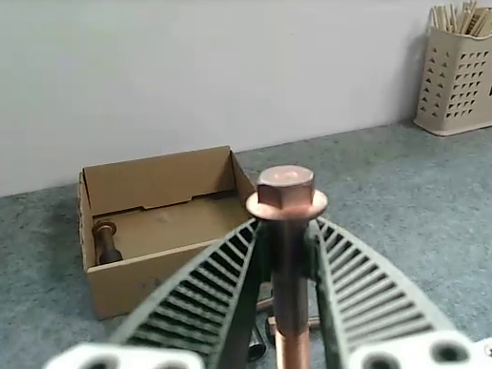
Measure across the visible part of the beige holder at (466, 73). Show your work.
True span ≈ 15.4 cm
Opposite edges: (458, 132), (475, 37)
Span in the image = √((475 − 458)² + (132 − 37)²) = 97 px
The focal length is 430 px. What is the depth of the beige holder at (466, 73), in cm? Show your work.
Depth = focal length × true span / span in the image = 430 × 15.4 / 97 = 68.3 cm
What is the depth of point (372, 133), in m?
0.679
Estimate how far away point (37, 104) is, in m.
0.440
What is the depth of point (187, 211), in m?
0.457
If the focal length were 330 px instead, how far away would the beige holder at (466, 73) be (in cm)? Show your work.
Depth = focal length × true span / span in the image = 330 × 15.4 / 97 = 52.4 cm
